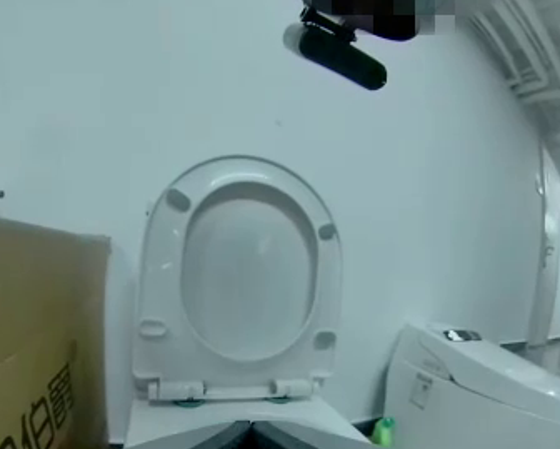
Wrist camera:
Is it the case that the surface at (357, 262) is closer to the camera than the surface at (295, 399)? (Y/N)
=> N
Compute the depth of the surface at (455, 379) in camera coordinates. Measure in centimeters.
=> 52.6 centimetres
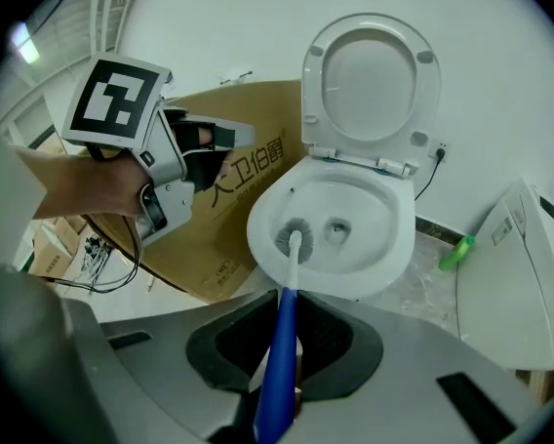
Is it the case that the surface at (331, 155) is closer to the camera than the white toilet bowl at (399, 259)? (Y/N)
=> N
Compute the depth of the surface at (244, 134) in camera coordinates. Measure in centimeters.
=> 15.2 centimetres
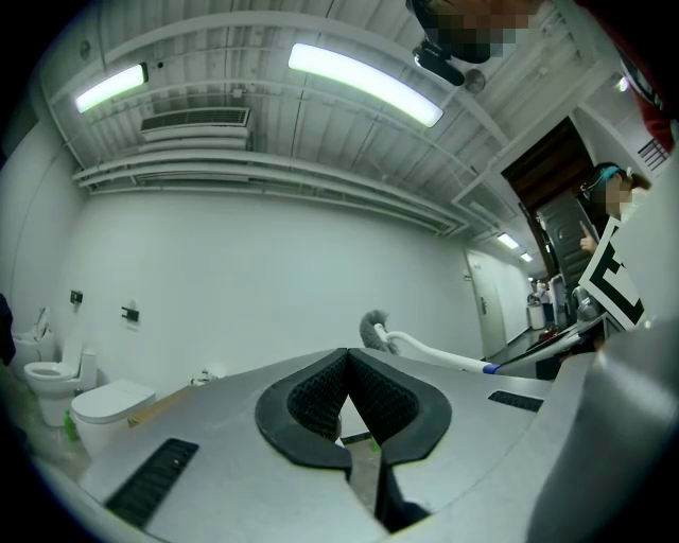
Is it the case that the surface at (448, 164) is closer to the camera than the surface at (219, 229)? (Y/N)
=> N
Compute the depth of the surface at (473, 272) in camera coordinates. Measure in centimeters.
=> 251.3 centimetres
